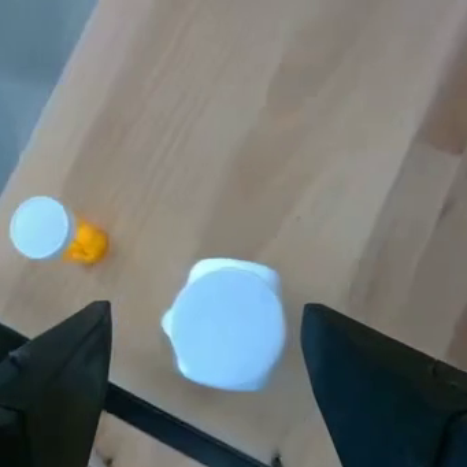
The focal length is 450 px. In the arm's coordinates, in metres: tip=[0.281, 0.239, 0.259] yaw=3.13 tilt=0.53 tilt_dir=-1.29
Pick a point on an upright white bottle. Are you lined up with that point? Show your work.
Upright white bottle: pixel (226, 323)
Going straight down, the gripper lands at: (225, 323)
Error right in the image ≈ 0.001 m
Error up in the image ≈ 0.000 m
Image right, in the arm's axes = (cos(yaw), sin(yaw)) = (cos(3.13), sin(3.13)) = (-1.000, 0.012)
Image up, in the arm's axes = (-sin(yaw), cos(yaw)) = (-0.012, -1.000)
Move = error right × image right + error up × image up = 0.001 × (-1.000, 0.012) + 0.000 × (-0.012, -1.000) = (-0.001, 0.000) m
Goal = tip + move = (0.281, 0.239) + (-0.001, 0.000) = (0.280, 0.239) m
Length of the move = √((-0.001)² + 0.000²) = 0.001 m
Lined up (within 0.02 m)? 0.001 < 0.02, so yes
